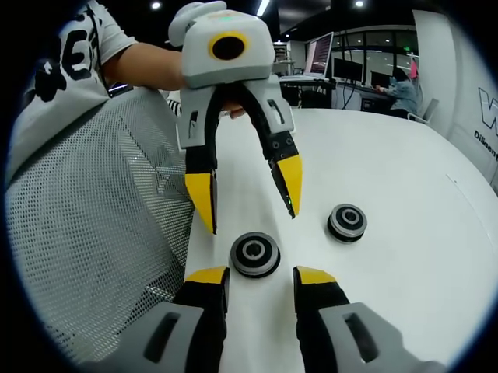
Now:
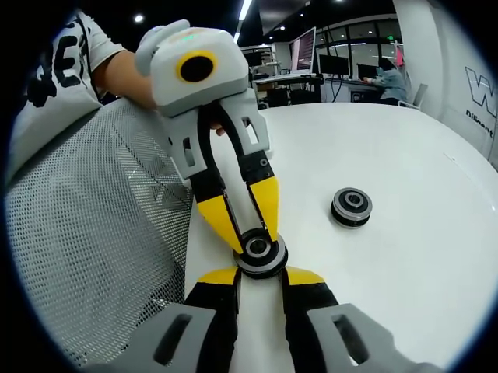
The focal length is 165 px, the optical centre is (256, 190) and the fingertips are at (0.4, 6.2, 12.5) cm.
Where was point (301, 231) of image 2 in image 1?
[300, 240]
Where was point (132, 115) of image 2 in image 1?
[142, 107]
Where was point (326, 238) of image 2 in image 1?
[322, 249]
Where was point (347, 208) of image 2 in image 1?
[343, 225]
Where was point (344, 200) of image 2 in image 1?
[340, 217]
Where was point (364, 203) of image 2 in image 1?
[359, 221]
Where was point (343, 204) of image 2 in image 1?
[339, 220]
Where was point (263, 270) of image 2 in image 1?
[257, 271]
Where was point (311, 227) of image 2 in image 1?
[309, 237]
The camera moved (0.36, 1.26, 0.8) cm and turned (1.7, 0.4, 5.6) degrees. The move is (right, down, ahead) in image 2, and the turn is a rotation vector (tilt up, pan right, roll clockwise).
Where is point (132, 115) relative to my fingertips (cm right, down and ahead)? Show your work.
In image 1: (142, 107)
Lens distortion: too large to triangulate
Depth ≈ 17.6 cm
Right of the camera ≈ -18.7 cm
Down from the camera ≈ -11.4 cm
Offset = (right, down, depth) - fingertips = (-18.7, -11.4, 17.6) - (0.4, 6.2, 12.5) = (-19.1, -17.6, 5.1) cm
Would closing now pinch that exact spot? no
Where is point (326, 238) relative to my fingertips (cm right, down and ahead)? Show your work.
In image 1: (322, 249)
Lens distortion: too large to triangulate
Depth ≈ 13.6 cm
Right of the camera ≈ 6.3 cm
Down from the camera ≈ 4.3 cm
Offset = (right, down, depth) - fingertips = (6.3, 4.3, 13.6) - (0.4, 6.2, 12.5) = (5.9, -1.9, 1.1) cm
Would closing now pinch that exact spot? no
